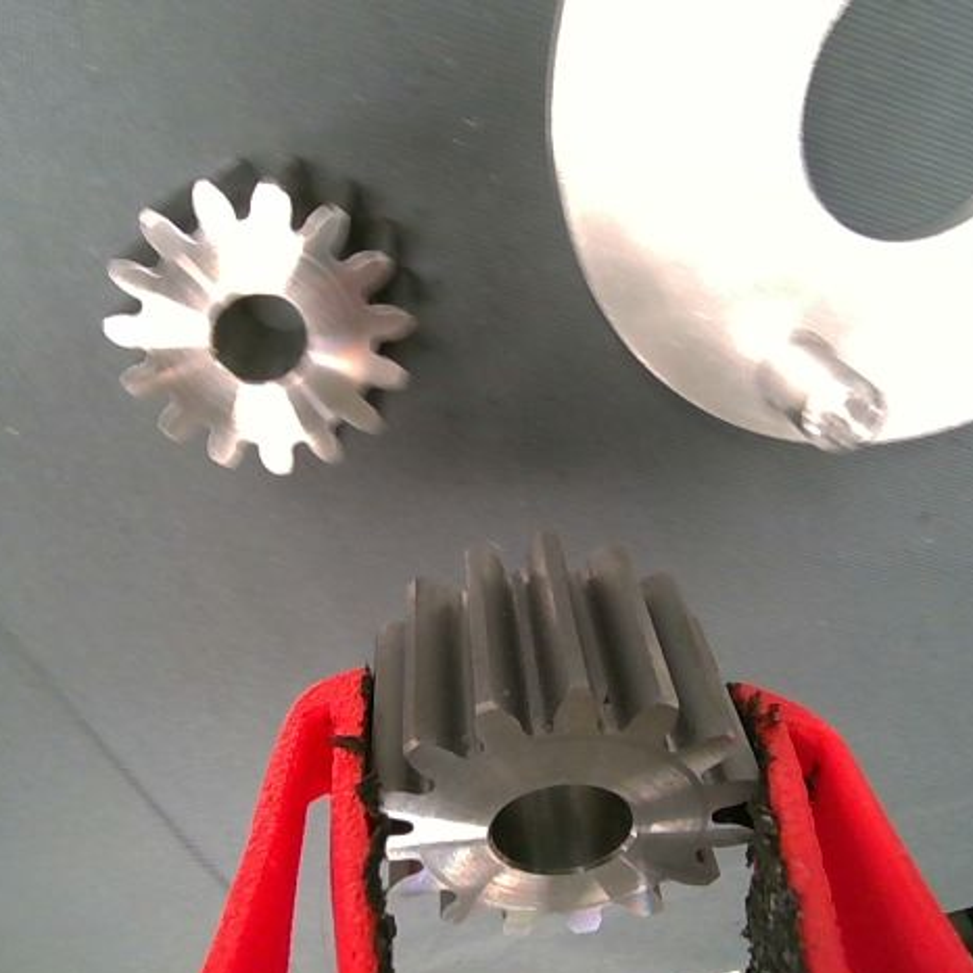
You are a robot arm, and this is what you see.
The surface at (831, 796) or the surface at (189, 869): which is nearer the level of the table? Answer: surface at (189, 869)
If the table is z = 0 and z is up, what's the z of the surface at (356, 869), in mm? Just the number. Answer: 116
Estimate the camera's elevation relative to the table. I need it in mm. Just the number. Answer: 162
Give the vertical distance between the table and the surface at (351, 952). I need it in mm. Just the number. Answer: 123
